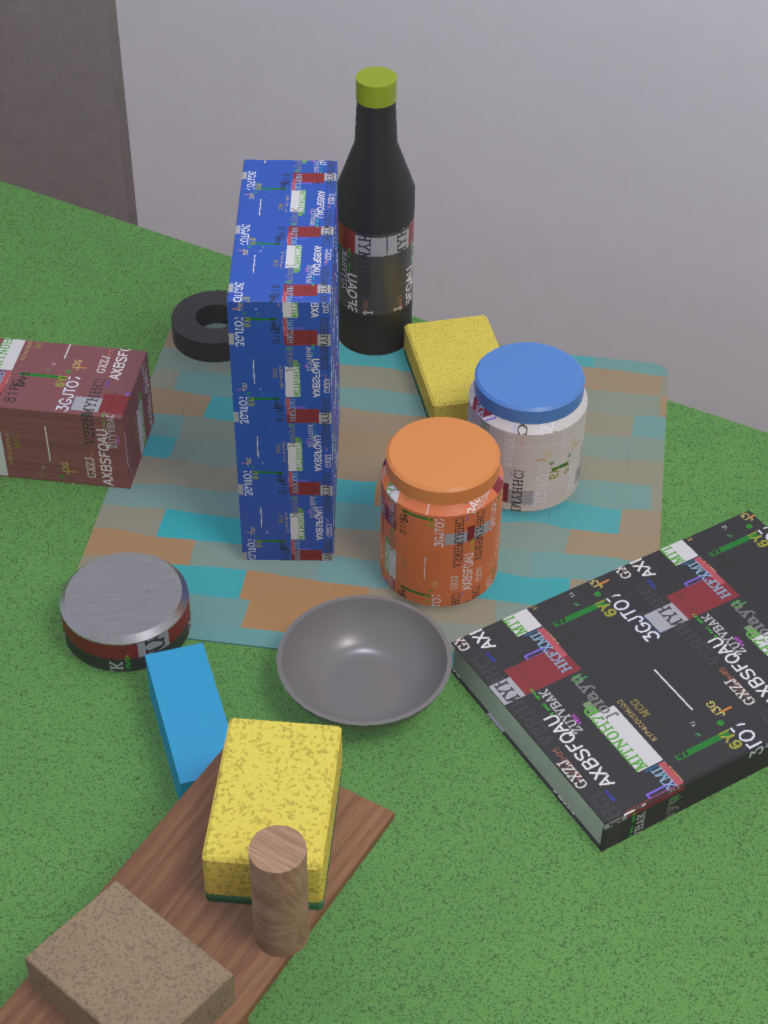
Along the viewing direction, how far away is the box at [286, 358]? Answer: 113.1 cm
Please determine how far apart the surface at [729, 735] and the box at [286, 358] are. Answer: 36.4 cm
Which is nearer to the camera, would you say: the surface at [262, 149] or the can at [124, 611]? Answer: the can at [124, 611]
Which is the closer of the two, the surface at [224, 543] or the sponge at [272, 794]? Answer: the sponge at [272, 794]
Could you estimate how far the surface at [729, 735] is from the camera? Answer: 110.9 cm
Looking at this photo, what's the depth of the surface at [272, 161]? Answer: 121.7 cm
